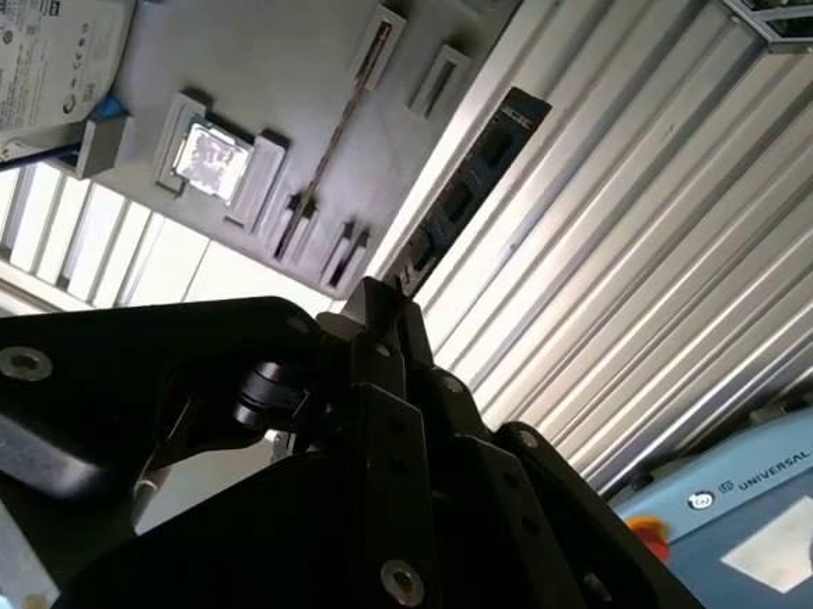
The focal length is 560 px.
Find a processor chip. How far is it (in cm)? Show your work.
Position in the image: (211, 161)
Edge pixels: (182, 146), (242, 176)
Span in the image = √((242 - 182)² + (176 - 146)²) = 67 px
True span ≈ 3.6 cm
Depth = focal length · true span / span in the image = 560 · 3.6 / 67 = 30.1 cm
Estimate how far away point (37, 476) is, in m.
0.067
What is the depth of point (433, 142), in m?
0.304
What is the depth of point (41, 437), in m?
0.065
